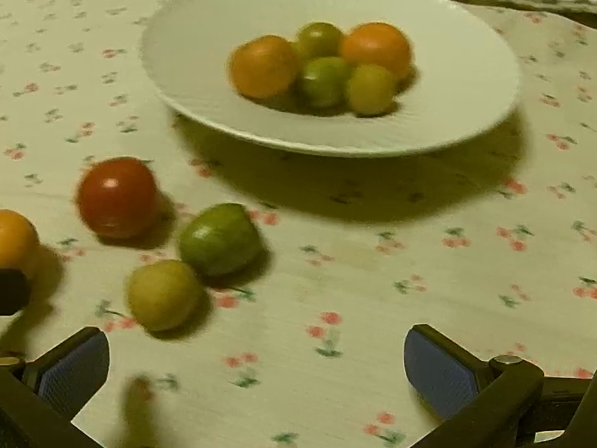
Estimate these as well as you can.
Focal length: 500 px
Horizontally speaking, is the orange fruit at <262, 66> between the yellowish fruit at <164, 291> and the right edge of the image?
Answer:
Yes.
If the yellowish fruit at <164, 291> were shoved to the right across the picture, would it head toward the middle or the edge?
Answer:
The middle.
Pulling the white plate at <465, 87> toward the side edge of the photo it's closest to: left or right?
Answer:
Right.
